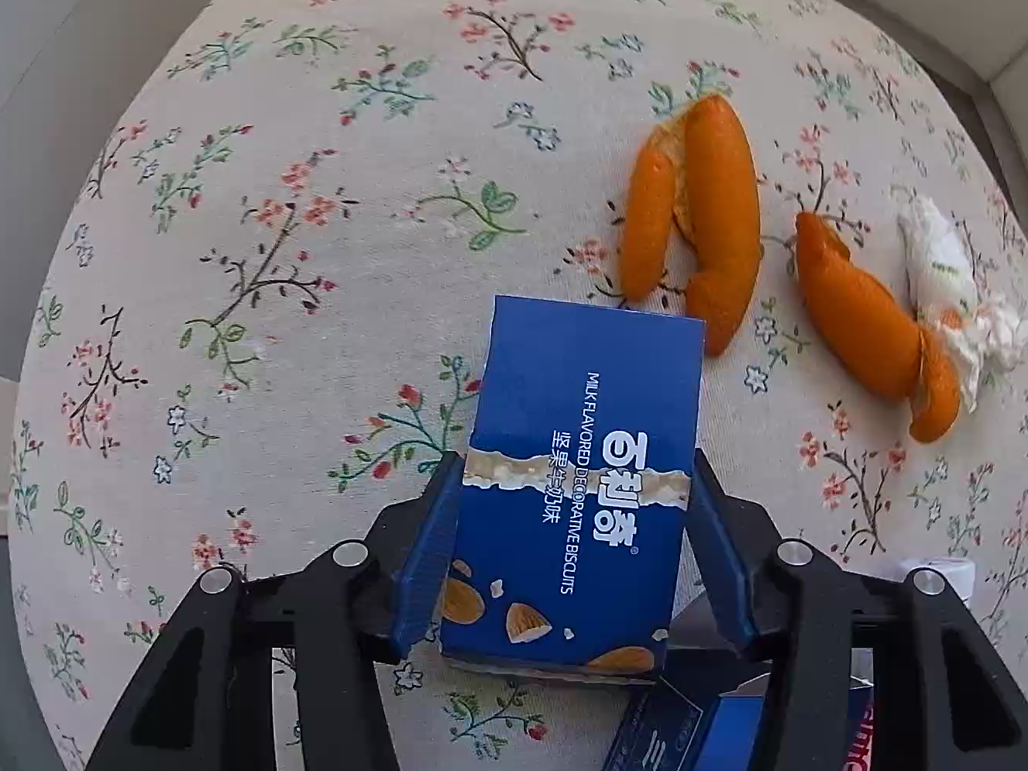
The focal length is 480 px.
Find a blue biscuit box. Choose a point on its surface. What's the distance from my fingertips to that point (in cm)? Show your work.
Where the fingertips would meet: pixel (574, 470), depth ≈ 13.1 cm
Blue biscuit box: pixel (577, 469), depth ≈ 10.9 cm
Forward = object depth − fingertip depth = 10.9 − 13.1 = -2.2 cm
Right of the fingertips ≈ 0.1 cm
Down from the fingertips ≈ -0.6 cm
Distance = √(forward² + right² + down²) = √((-2.2)² + 0.1² + (-0.6)²) = 2.3 cm
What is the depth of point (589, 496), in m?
0.11
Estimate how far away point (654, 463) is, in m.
0.11
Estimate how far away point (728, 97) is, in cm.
16.8
